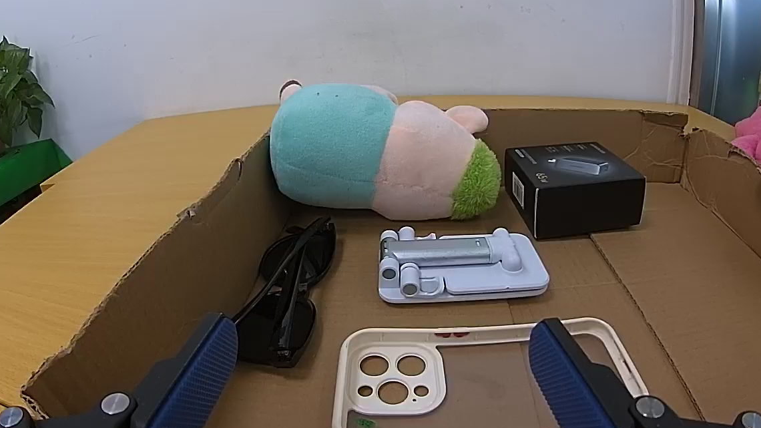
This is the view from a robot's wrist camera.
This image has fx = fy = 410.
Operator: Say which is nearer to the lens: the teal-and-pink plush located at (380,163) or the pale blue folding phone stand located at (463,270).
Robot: The pale blue folding phone stand, I think.
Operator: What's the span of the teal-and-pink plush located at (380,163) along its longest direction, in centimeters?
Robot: Probably 17.5 cm.
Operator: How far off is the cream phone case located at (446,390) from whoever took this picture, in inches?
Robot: The camera is 7.2 in from the cream phone case located at (446,390).
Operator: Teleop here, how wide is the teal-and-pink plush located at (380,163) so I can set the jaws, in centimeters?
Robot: Around 8.9 cm across.
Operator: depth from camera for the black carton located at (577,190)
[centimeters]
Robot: It's about 28.4 cm away.
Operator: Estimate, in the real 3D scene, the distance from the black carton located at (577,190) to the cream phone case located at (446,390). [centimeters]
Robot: Best guess: 18.4 cm.
